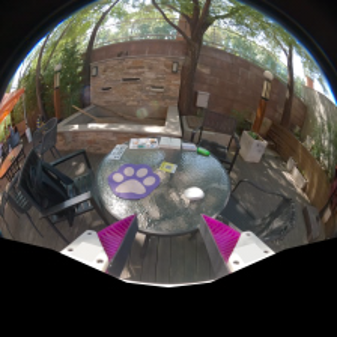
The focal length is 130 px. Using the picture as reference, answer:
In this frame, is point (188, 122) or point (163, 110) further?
point (163, 110)

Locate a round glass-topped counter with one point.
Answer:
(181, 211)

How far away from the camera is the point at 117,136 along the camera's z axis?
5.966 ft

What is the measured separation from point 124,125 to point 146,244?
1.664 metres

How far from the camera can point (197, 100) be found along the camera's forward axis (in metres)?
3.148

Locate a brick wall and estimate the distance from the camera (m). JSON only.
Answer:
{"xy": [151, 75], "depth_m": 2.712}

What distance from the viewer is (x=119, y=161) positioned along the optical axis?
76.8 centimetres

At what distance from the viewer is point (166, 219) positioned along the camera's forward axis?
20.34 inches

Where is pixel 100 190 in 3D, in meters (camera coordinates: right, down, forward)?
(-0.338, 0.110, 0.581)

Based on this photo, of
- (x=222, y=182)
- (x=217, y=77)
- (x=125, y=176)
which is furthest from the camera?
(x=217, y=77)

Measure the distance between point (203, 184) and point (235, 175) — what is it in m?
1.559

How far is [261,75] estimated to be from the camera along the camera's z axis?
2.425m

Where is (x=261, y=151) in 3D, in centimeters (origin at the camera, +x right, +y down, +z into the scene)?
(189.1, -34.6, 219.3)

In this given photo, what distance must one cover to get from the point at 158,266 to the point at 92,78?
14.213ft

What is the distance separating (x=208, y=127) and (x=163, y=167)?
125.7 cm

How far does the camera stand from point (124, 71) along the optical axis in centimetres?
257.6

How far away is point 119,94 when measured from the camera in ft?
9.815

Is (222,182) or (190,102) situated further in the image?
(190,102)

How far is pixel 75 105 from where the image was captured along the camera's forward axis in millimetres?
2610
